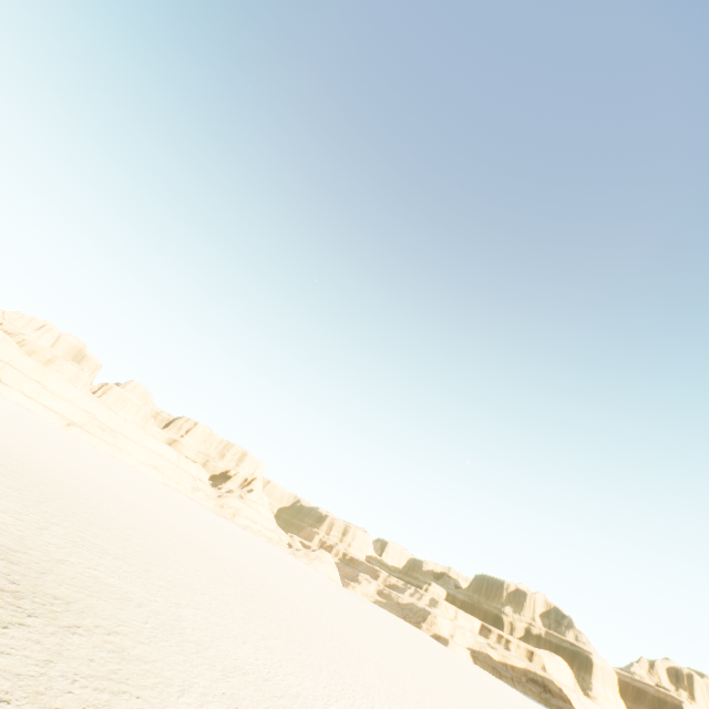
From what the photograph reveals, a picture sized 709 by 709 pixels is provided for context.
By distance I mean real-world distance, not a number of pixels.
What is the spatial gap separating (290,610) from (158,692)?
17021mm

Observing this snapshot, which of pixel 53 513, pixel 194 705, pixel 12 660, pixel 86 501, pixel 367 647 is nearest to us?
pixel 12 660

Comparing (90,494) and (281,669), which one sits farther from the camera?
(90,494)

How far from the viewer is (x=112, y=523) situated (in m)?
17.0

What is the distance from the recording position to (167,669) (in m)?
7.17

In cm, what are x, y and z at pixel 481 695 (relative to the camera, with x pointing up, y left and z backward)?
(-3159, -1176, -3288)

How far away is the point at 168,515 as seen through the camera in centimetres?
3281

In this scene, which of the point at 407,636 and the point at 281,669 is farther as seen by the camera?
the point at 407,636

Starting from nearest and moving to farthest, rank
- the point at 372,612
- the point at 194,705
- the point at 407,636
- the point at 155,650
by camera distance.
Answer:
the point at 194,705, the point at 155,650, the point at 407,636, the point at 372,612

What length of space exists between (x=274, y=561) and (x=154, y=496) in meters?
19.0

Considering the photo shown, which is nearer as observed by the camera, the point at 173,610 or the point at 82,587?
the point at 82,587

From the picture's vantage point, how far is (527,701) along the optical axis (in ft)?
187

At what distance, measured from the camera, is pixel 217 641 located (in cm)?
1003

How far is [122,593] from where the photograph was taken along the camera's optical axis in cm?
962

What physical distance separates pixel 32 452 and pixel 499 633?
94.7 metres

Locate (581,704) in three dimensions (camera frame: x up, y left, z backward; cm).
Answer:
(-6704, -4346, -6800)

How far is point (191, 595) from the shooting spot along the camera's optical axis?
42.2 ft

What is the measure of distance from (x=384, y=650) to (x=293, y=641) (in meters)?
16.2

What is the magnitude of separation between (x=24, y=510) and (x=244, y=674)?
912 centimetres

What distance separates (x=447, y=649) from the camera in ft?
213

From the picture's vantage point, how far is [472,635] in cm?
7500

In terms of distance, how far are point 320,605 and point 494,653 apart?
214 feet

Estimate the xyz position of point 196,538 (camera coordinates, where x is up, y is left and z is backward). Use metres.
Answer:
(-14.59, 12.49, -28.05)
